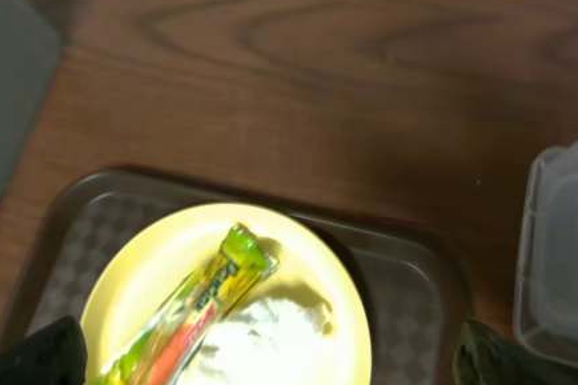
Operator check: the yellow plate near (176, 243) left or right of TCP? With respect to the fingers, the yellow plate near (176, 243) is located on the left.
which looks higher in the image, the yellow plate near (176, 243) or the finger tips In the image, the yellow plate near (176, 243) appears higher than the finger tips.
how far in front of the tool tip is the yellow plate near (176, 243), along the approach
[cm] Looking down the gripper's axis, the fingertips are behind the yellow plate near (176, 243) by 18.3 centimeters.
